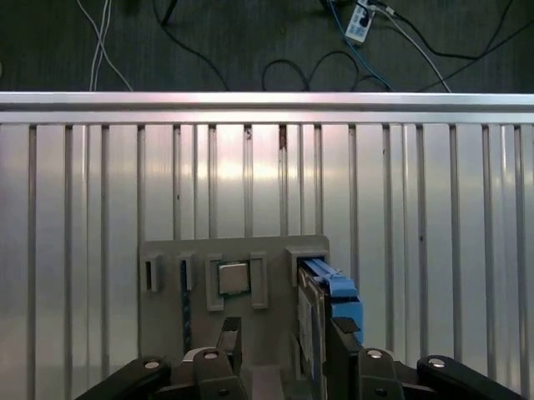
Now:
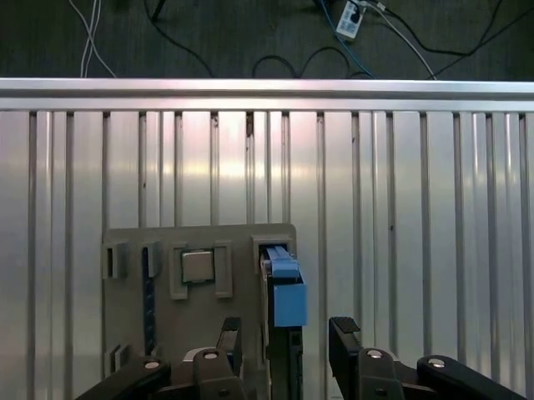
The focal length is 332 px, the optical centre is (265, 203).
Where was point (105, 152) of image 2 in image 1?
[140, 165]
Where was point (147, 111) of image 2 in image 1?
[181, 124]
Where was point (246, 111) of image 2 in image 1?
[279, 124]
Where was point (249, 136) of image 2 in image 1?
[281, 148]
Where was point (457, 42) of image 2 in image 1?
[466, 45]
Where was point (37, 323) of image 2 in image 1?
[74, 334]
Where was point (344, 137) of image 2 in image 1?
[375, 150]
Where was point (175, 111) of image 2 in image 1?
[209, 124]
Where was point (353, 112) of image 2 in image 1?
[384, 124]
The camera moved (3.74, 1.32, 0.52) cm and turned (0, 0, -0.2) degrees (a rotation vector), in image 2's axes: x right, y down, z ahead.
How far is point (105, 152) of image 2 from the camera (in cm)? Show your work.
Match in image 1: (140, 165)
Lens distortion: small
Without the rotation = (140, 165) rotated by (0, 0, 0.2) degrees = (140, 165)
Disparity in x = 140 - 105 = 35 px
Pixels from centre = 140 - 265 = -125 px
Depth = (focal length · move right - pixels from centre · move ahead) / disparity = (332 · 3.74 - (-125) · 0.52) / 35 = (1241.68 - (-65)) / 35 = 1306.68 / 35 = 37.3 cm
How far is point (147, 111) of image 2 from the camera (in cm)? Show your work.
Match in image 1: (181, 124)
Lens distortion: small
Without the rotation = (181, 124) rotated by (0, 0, 0.2) degrees = (181, 124)
Disparity in x = 181 - 147 = 34 px
Pixels from centre = 181 - 265 = -84 px
Depth = (focal length · move right - pixels from centre · move ahead) / disparity = (332 · 3.74 - (-84) · 0.52) / 34 = (1241.68 - (-43.68)) / 34 = 1285.36 / 34 = 37.8 cm
